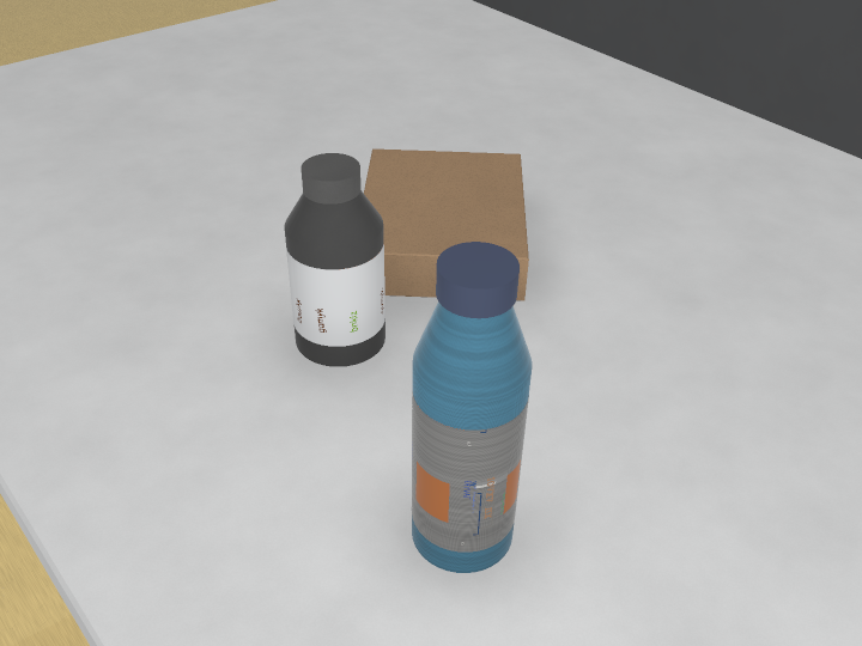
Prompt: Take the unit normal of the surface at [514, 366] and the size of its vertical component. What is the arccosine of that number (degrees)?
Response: 71°.

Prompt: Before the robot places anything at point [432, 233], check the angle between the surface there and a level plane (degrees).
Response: 0°.

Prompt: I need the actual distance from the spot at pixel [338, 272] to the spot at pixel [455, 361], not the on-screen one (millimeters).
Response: 153 millimeters.

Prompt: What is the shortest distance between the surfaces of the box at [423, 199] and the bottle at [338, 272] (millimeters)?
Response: 16 millimeters.

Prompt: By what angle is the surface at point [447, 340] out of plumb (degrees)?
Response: 19°.

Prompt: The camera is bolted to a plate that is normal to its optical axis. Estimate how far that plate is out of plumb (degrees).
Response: 38°.

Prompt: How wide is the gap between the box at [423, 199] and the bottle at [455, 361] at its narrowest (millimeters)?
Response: 156 millimeters.

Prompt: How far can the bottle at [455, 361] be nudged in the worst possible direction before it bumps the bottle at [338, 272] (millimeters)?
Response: 106 millimeters.

